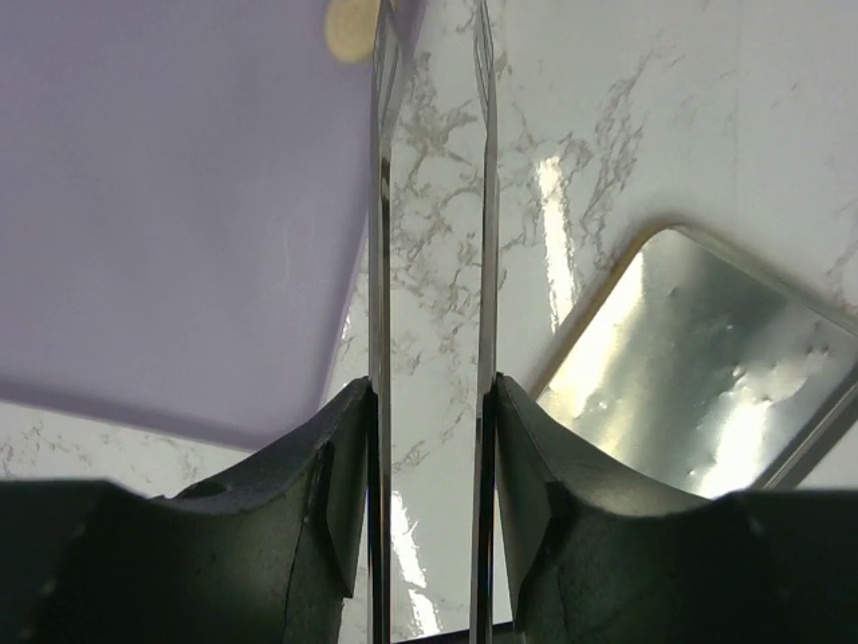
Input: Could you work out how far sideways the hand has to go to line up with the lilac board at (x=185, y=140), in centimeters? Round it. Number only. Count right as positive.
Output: -11
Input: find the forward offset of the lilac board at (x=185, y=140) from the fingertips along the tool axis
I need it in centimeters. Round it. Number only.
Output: 14
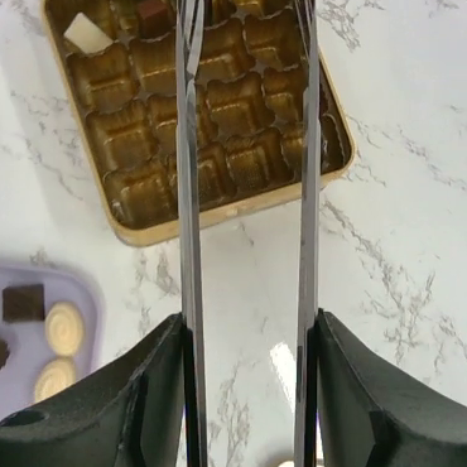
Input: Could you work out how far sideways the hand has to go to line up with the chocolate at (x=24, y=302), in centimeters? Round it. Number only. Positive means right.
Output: -16
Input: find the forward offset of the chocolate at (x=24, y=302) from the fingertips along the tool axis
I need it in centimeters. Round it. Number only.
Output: 12
